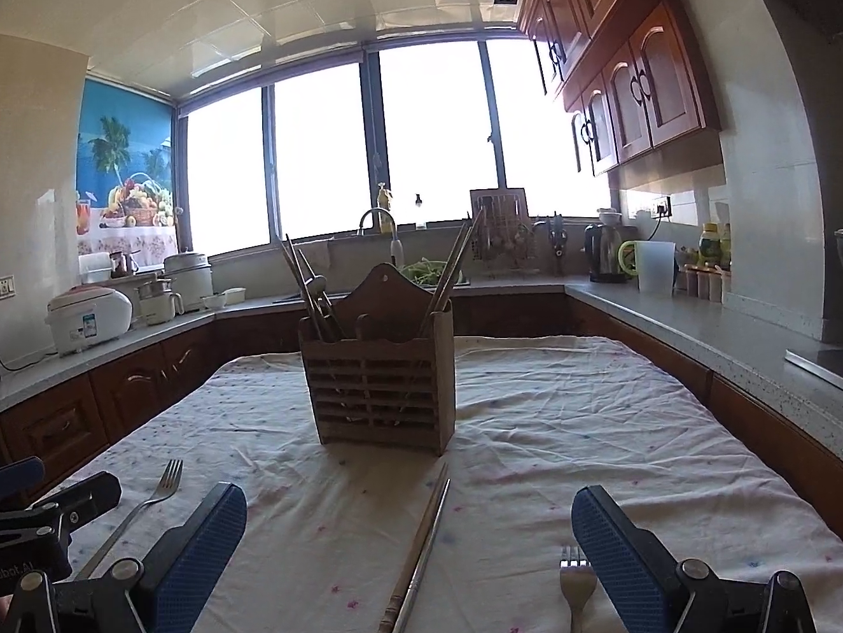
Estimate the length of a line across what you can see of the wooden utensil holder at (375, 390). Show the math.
Physical size ≈ 19.0 cm
Opposite edges: (377, 266), (377, 443)
Size in the image = 443 − 266 = 177 px
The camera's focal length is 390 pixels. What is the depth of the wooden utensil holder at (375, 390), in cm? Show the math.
Distance = focal length × physical size ÷ size in the image = 390 × 19.0 ÷ 177 = 41.9 cm
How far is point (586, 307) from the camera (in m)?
1.084
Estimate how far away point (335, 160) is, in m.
2.005
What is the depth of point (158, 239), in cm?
196.0
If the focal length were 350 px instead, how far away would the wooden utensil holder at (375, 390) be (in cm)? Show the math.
Distance = focal length × physical size ÷ size in the image = 350 × 19.0 ÷ 177 = 37.6 cm
